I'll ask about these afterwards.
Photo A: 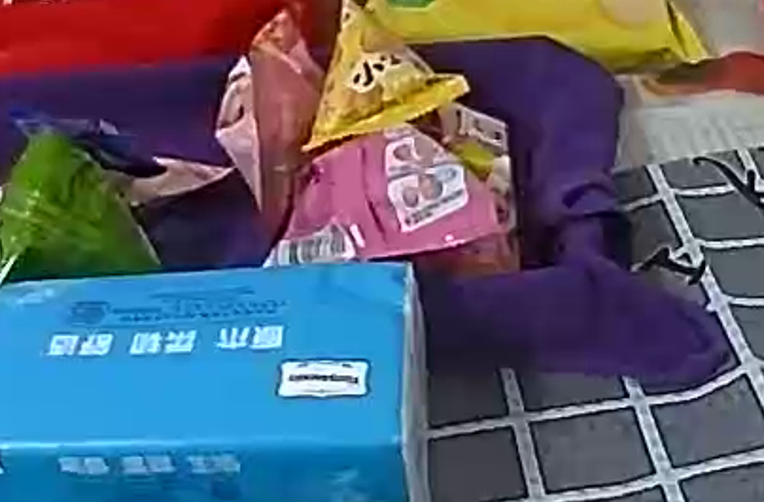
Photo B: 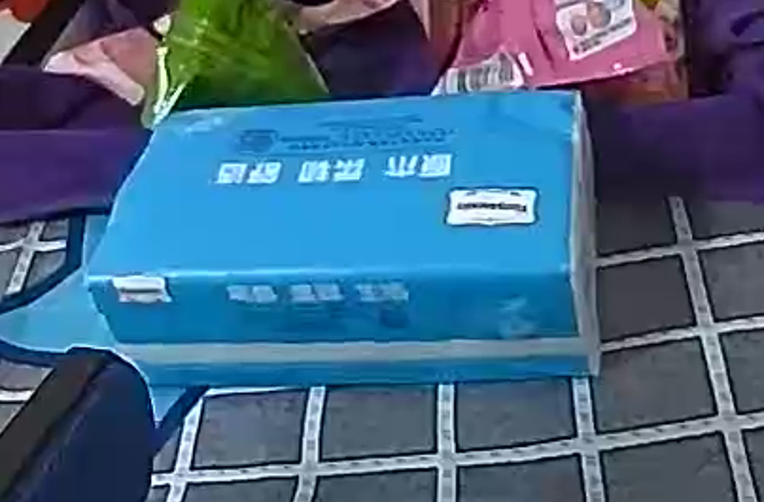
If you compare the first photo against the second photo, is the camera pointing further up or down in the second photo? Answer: down
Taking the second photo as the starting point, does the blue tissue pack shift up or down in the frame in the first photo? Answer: down
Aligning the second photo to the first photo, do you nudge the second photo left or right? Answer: left
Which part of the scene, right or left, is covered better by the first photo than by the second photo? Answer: right
